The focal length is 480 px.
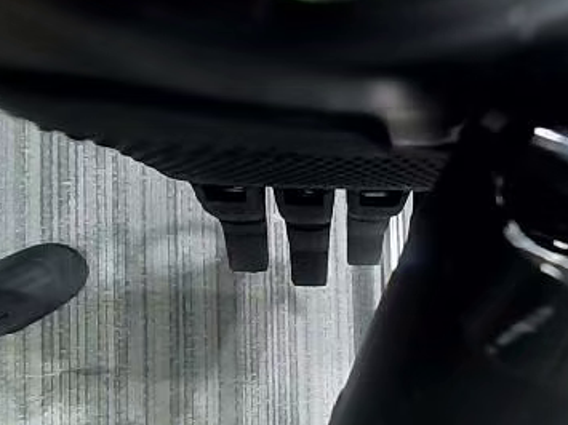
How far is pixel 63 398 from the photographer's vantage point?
54.0 cm

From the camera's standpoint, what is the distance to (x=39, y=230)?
561 millimetres

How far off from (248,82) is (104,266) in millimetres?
552

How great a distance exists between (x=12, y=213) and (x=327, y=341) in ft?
1.249

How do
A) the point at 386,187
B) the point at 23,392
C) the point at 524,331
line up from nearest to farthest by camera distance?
the point at 524,331
the point at 386,187
the point at 23,392

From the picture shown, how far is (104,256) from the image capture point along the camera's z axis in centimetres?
57.3

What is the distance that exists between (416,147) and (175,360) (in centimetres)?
56.3

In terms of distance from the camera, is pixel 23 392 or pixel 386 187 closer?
pixel 386 187

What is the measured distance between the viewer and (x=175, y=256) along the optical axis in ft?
1.949

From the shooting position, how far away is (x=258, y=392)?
0.595 meters

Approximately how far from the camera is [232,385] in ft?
1.929

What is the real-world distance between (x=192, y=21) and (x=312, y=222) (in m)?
0.110

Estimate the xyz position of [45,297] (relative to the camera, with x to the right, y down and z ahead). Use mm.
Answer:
(-230, 87, 510)

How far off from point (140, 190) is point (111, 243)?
6.8cm

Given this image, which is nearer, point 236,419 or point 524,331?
point 524,331

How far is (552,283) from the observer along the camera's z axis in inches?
1.92

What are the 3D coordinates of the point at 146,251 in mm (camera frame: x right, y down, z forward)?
(-155, 48, 586)

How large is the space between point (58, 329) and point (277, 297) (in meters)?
0.242

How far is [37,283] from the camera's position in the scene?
19.81 inches

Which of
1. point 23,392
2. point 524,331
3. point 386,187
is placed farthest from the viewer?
point 23,392

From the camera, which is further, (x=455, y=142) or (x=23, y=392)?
(x=23, y=392)

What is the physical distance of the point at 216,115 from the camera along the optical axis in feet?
0.212

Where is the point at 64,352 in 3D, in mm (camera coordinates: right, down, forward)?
(-233, 153, 548)
